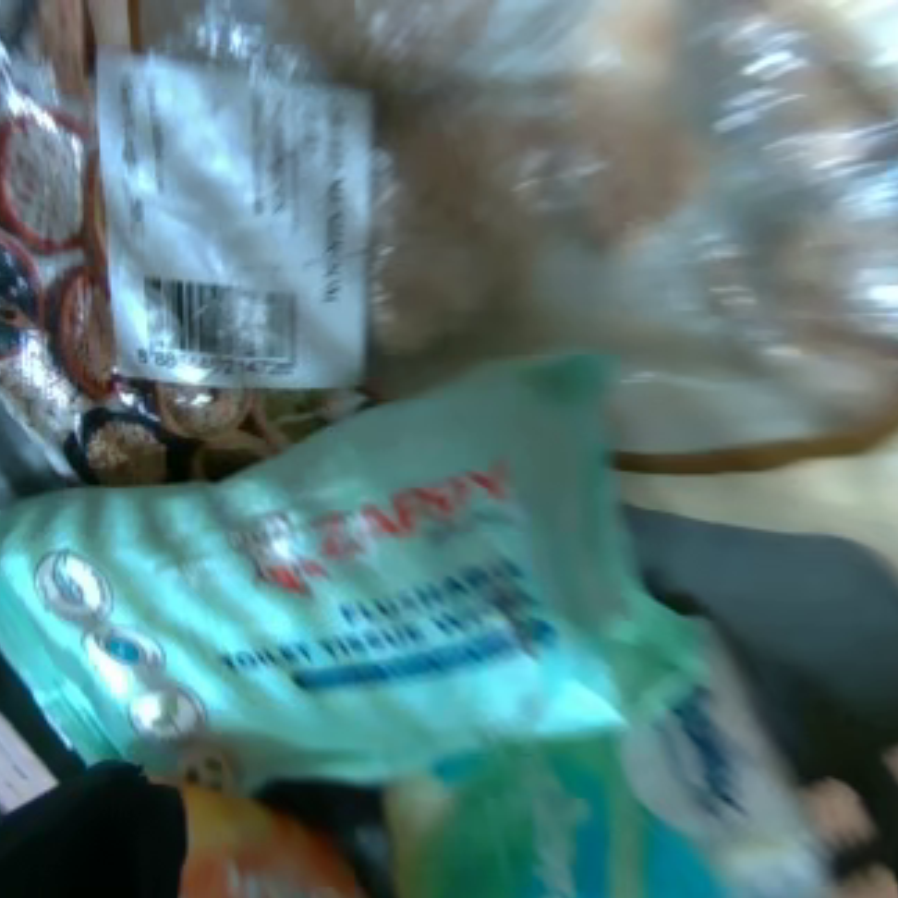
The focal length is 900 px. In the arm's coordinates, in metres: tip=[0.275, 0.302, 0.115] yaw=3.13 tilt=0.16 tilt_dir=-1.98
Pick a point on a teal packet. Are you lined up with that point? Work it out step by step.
Teal packet: at (361, 611)
Where the gripper would land: (510, 607)
Error right in the picture ≈ -0.025 m
Error up in the picture ≈ -0.001 m
Picture right, in the arm's axes = (cos(yaw), sin(yaw)) = (cos(3.13), sin(3.13)) = (-1.000, 0.012)
Picture up, in the arm's axes = (-sin(yaw), cos(yaw)) = (-0.012, -1.000)
Move = error right × picture right + error up × picture up = -0.025 × (-1.000, 0.012) + (-0.001) × (-0.012, -1.000) = (0.025, 0.001) m
Goal = tip + move = (0.275, 0.302) + (0.025, 0.001) = (0.300, 0.303) m
Length of the move = √(0.025² + 0.001²) = 0.025 m
Lined up (within 0.02 m)? 0.025 ≥ 0.02, so no
